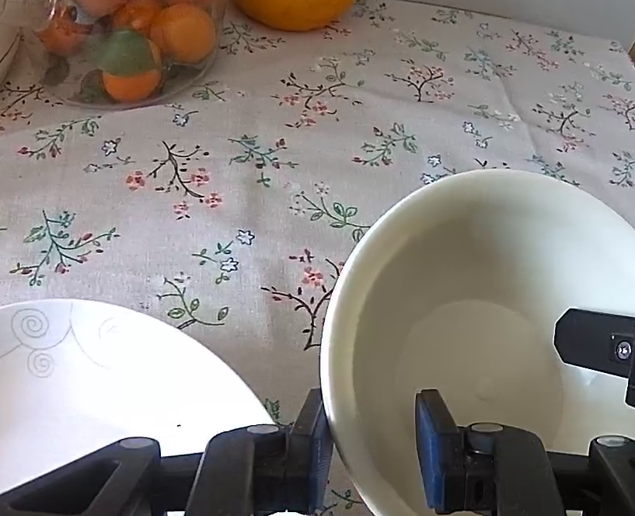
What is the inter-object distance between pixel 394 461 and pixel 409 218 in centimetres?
6.4

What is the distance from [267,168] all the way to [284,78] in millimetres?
89

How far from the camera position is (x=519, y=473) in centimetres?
8.2

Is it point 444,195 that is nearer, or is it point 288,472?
point 288,472

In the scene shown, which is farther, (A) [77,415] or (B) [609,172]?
(B) [609,172]

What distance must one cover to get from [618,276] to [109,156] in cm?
27.0

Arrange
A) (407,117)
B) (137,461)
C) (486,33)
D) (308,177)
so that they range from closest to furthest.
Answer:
(137,461)
(308,177)
(407,117)
(486,33)

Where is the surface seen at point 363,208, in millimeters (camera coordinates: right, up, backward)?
(26, 28, -328)

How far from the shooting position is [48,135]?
0.306m

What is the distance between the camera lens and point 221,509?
7.5 centimetres

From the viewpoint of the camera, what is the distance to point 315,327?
0.907 feet

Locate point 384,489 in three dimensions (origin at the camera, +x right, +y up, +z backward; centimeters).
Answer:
(1.5, -5.3, -12.4)

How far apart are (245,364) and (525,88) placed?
33.6 cm

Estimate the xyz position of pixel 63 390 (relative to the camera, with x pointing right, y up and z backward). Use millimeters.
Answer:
(-102, -52, -210)

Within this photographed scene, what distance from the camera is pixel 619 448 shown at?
0.281ft

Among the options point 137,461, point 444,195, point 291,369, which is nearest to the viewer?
point 137,461

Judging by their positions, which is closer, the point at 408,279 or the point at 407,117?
the point at 408,279

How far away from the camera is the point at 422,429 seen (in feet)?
0.401

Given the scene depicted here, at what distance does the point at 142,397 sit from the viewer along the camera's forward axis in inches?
8.32

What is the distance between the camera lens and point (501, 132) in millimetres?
391

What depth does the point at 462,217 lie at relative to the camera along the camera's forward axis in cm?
16.2

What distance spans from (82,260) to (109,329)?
0.254 ft

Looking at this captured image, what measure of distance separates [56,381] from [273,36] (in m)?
0.308
